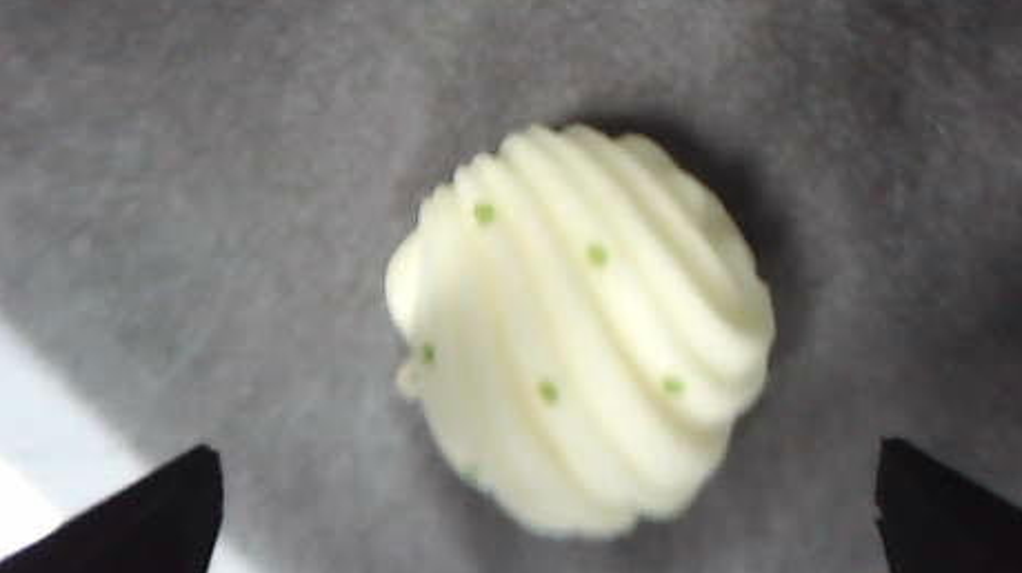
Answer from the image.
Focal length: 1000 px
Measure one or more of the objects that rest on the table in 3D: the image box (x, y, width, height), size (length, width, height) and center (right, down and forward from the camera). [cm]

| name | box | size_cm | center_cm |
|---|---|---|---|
| cream swirled ball | [387, 127, 388, 410] | [5.3, 5.1, 3.0] | [1.0, 0.4, 14.6] |

